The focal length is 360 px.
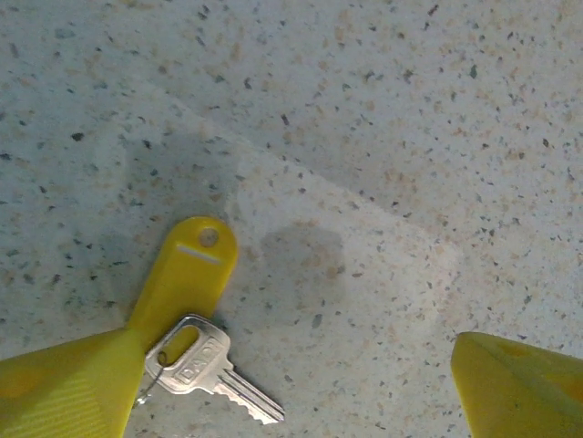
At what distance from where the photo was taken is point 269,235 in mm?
115

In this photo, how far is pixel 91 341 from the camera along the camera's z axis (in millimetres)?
82

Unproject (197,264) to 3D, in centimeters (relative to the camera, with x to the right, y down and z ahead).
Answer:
(-2.8, 1.4, 10.7)

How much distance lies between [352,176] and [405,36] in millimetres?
51

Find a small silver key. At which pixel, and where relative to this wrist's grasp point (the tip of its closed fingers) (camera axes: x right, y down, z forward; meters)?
(205, 370), offset (-0.029, 0.015, 0.021)

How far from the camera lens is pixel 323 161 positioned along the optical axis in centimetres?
11.7

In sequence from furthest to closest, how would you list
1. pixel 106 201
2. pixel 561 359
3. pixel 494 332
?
1. pixel 494 332
2. pixel 106 201
3. pixel 561 359

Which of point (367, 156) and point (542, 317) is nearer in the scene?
point (367, 156)

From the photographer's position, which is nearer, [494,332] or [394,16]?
[394,16]

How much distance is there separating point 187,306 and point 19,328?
4.6 cm

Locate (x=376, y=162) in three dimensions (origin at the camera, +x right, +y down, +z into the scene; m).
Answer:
(0.029, -0.019, 0.122)

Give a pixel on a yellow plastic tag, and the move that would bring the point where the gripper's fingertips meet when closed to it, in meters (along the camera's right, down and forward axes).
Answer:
(187, 274), offset (-0.033, -0.017, 0.014)

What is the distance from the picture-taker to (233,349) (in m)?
0.12

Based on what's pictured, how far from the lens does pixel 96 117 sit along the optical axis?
9.7 centimetres

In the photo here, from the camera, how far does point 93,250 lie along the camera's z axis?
101mm

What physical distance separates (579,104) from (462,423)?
14.1cm

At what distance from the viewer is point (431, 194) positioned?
0.425ft

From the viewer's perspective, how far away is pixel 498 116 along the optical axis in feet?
0.44

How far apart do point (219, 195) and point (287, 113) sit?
0.03 meters
